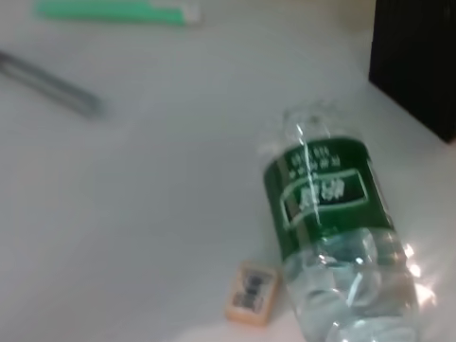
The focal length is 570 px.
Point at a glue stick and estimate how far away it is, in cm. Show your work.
Location: (113, 11)
Endpoints: (35, 4), (200, 14)
Size in the image = √((200 − 35)² + (14 − 4)²) = 165 px
Physical size ≈ 12.7 cm
Distance = focal length × physical size / size in the image = 570 × 12.7 / 165 = 43.9 cm
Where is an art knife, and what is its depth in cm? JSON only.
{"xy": [42, 76], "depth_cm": 39.5}
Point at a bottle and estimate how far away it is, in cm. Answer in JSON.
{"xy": [340, 265], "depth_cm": 26.2}
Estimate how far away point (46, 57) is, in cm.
41.1
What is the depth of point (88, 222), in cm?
34.2
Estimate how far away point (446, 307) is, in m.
0.305
